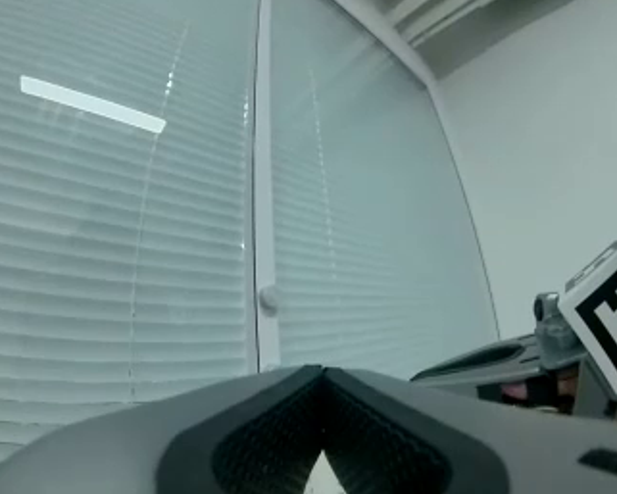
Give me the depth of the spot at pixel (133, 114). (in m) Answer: I'd say 0.356m.
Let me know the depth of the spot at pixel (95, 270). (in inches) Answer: It's 11.3in away.
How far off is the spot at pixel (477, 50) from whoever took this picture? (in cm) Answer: Close to 143.6cm.
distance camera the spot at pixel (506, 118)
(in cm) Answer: 124.4cm from the camera.
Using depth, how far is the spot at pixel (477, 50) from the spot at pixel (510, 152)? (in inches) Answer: The distance is about 32.2in.
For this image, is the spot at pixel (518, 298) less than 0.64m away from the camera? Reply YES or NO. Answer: NO
